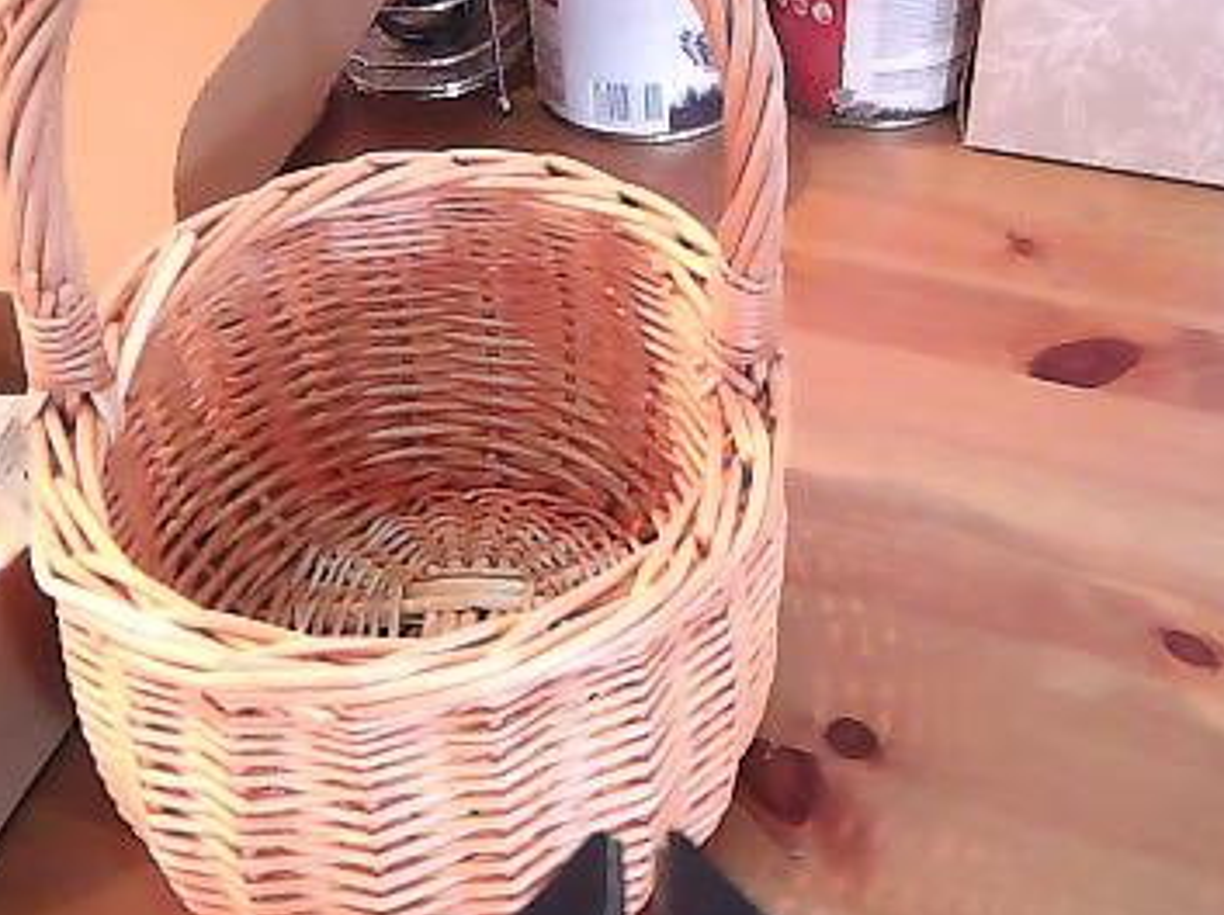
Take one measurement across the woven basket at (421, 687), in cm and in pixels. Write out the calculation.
Actual size ≈ 17.5 cm
Edges: (29, 373), (776, 321)
Size in the image = √((776 - 29)² + (373 - 321)²) = 749 px
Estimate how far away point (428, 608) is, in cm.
46.8
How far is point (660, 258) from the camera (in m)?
0.424
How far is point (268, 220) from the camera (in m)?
0.431
